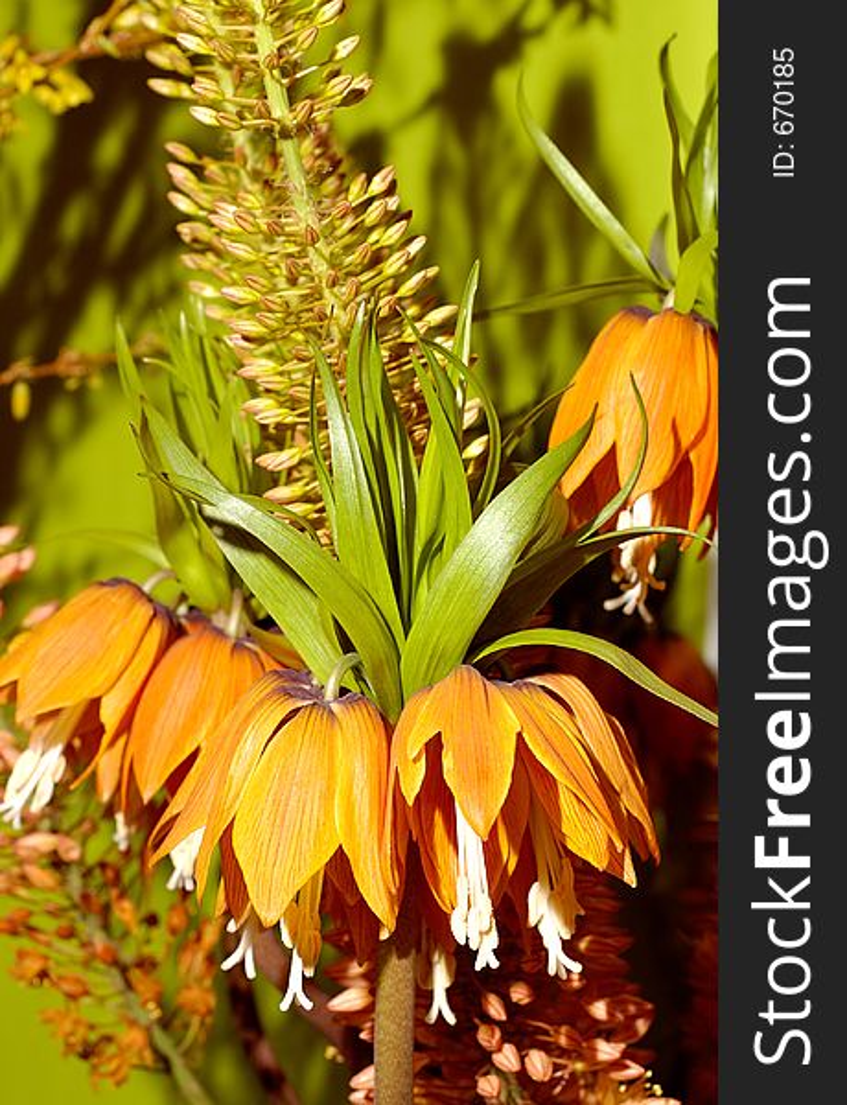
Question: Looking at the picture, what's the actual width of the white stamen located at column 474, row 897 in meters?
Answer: 0.008 m

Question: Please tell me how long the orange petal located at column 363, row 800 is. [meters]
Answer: 0.052 m

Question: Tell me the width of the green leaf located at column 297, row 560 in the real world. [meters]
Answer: 0.017 m

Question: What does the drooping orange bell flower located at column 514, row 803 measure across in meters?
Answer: 0.054 m

